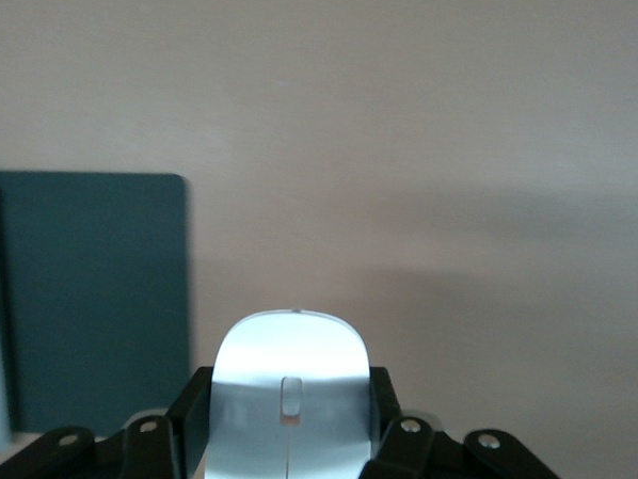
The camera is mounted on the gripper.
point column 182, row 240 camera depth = 11.6 inches.
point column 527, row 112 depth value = 10.7 inches.
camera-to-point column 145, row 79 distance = 11.0 inches.
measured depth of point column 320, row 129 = 11.0 inches.
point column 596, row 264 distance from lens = 11.1 inches.
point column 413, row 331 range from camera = 11.7 inches.
